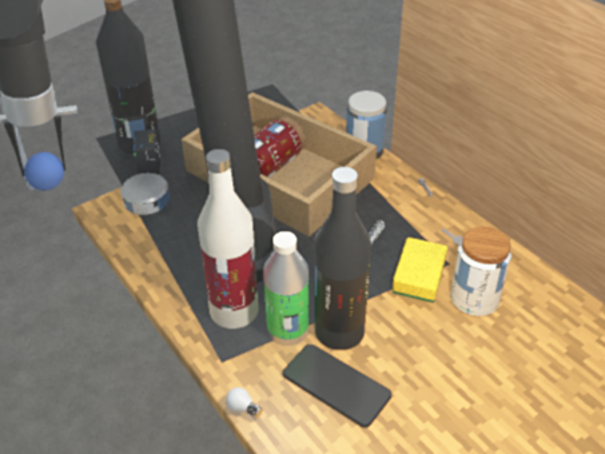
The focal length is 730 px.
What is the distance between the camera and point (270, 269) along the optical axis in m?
1.011

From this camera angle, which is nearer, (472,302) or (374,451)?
(374,451)

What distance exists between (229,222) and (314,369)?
24.8 cm

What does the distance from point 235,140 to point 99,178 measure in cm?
194.9

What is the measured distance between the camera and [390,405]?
102.4cm

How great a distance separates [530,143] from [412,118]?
34.2 centimetres

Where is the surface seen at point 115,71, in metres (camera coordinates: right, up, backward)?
(-0.342, 0.285, -1.317)

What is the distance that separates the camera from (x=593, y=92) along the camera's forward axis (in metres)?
1.288

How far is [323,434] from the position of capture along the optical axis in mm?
991

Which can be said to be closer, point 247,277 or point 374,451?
point 374,451

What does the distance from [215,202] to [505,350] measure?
1.558 feet

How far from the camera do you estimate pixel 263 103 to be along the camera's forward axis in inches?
56.97

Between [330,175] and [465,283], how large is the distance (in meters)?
0.385

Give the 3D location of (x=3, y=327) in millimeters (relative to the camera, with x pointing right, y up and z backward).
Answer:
(-947, -319, -2296)

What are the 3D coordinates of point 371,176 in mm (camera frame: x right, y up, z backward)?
(129, 94, -1370)

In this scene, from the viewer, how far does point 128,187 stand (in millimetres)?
1314

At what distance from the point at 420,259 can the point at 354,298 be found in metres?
0.205

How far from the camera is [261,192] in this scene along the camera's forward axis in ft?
3.697

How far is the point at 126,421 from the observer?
6.732 ft

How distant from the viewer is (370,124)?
135.1cm
